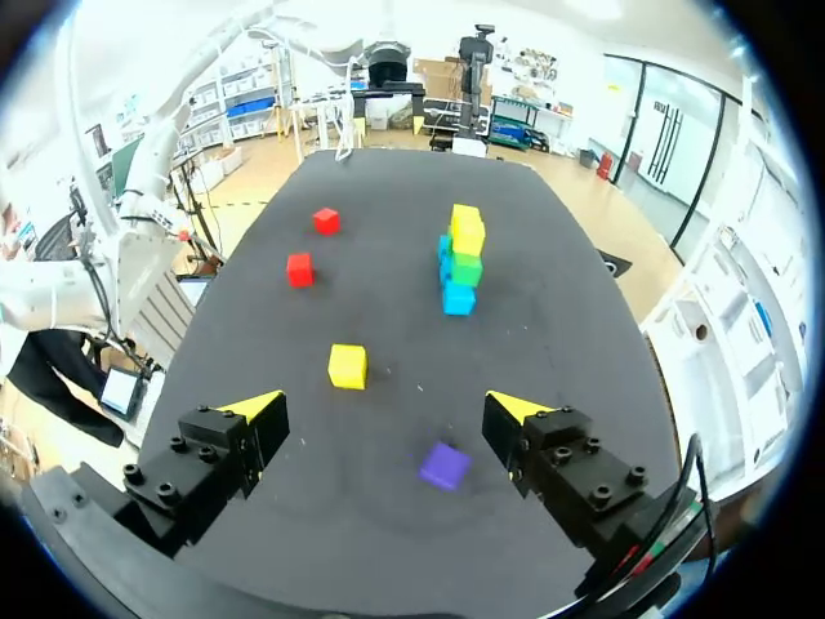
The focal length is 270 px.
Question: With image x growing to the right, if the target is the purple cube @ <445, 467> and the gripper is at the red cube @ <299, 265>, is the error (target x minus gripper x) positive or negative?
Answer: positive

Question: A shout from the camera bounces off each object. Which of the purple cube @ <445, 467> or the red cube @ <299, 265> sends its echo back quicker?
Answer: the purple cube

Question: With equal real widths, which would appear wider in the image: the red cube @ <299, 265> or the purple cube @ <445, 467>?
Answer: the purple cube

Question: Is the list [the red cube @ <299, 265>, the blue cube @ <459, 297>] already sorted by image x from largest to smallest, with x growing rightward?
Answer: no

